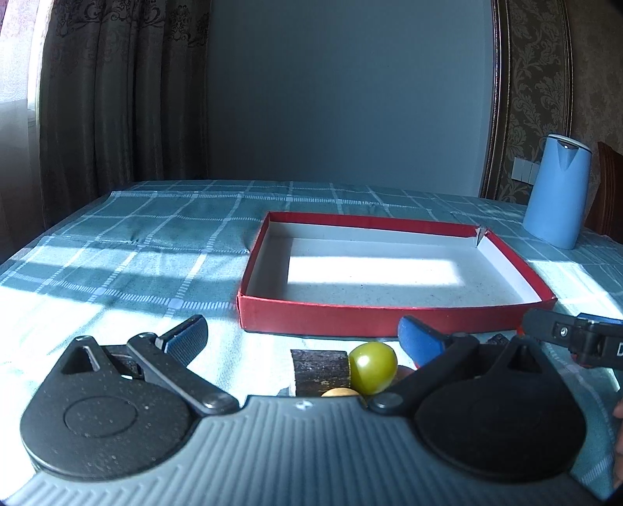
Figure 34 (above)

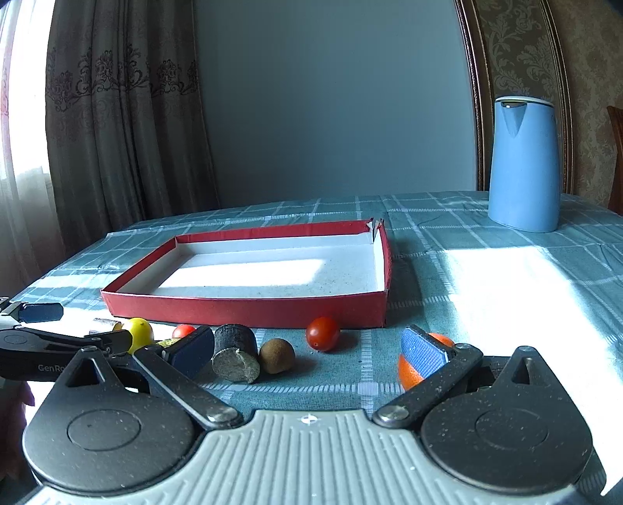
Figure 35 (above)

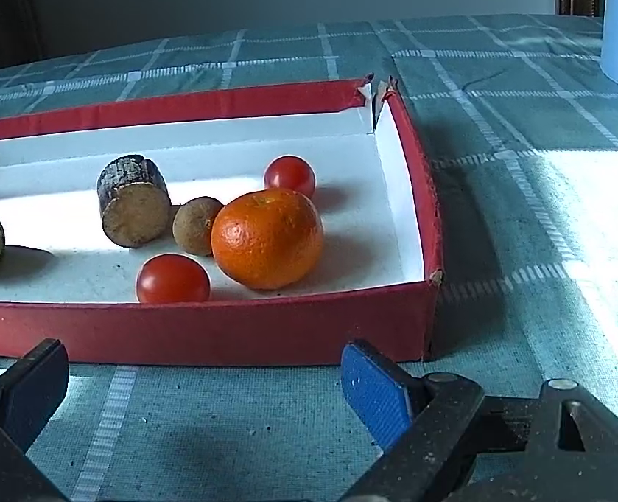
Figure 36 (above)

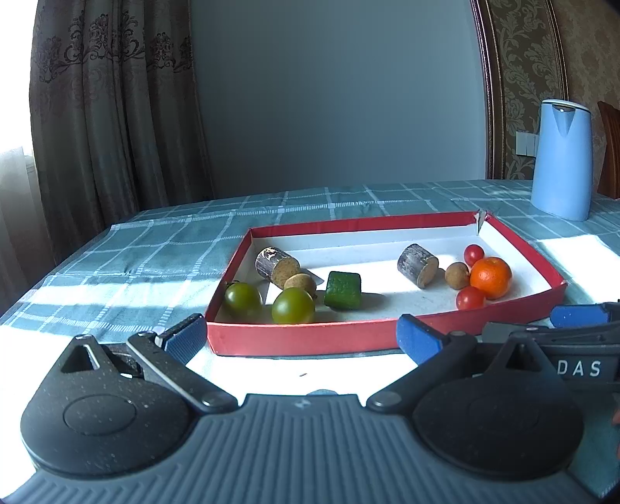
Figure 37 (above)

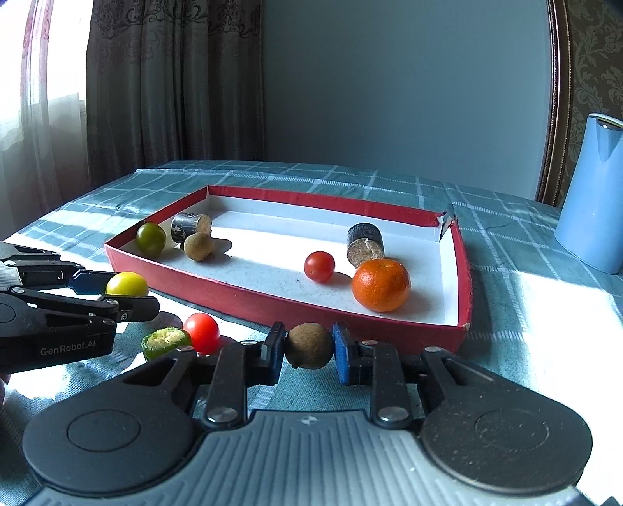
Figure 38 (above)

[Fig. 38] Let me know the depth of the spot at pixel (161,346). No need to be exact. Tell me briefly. The depth is 6 inches.
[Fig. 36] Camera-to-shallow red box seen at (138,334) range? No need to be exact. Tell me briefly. It's about 7 inches away.
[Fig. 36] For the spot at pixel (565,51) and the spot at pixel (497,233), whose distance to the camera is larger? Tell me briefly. The farther one is the spot at pixel (565,51).
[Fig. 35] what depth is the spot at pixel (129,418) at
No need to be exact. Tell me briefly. Roughly 2 inches from the viewpoint.
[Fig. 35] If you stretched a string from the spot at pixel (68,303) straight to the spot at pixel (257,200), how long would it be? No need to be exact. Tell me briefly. I'd say 44 inches.
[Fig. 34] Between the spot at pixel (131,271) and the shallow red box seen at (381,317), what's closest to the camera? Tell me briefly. Looks like the shallow red box seen at (381,317).
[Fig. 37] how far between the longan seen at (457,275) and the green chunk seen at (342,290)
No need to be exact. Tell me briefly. About 5 inches.
